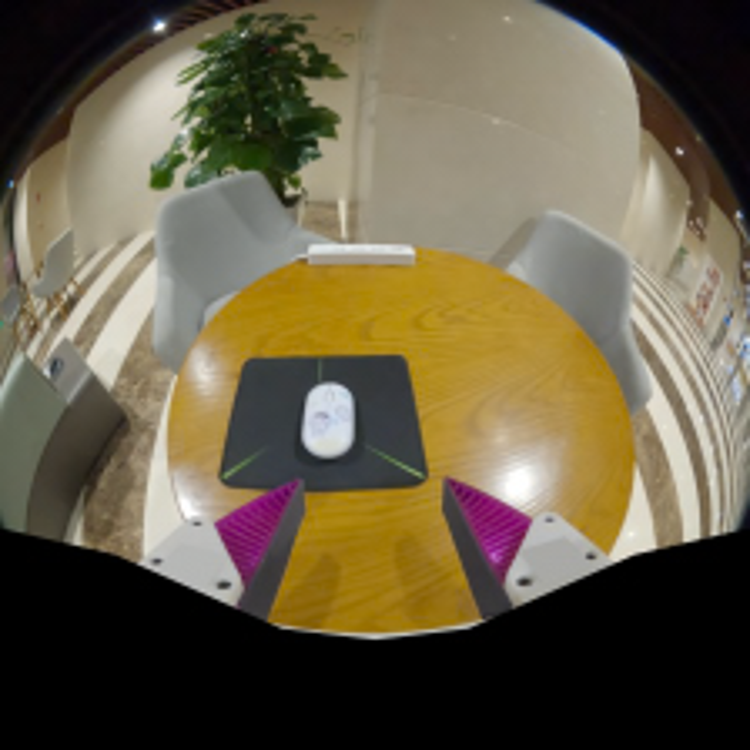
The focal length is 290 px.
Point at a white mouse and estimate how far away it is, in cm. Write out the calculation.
Pixel: (329, 406)
Opposite edges: (303, 420), (353, 420)
Apparent span = 353 - 303 = 50 px
Real span ≈ 5.9 cm
Depth = focal length * real span / apparent span = 290 * 5.9 / 50 = 34.2 cm
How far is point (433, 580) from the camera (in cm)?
24.5
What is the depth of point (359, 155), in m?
1.087
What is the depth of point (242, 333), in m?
0.457
